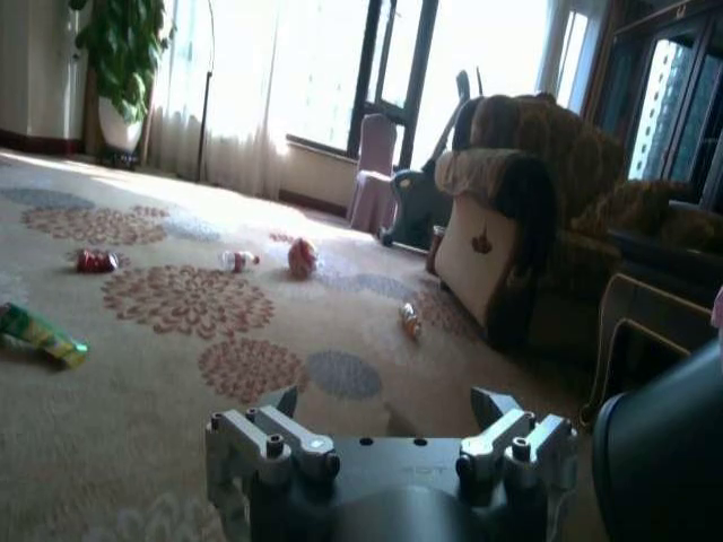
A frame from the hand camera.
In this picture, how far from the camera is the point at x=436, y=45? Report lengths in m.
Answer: 4.014 meters
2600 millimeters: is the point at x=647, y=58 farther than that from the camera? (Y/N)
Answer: Y
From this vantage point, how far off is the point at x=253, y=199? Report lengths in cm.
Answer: 355.3 centimeters
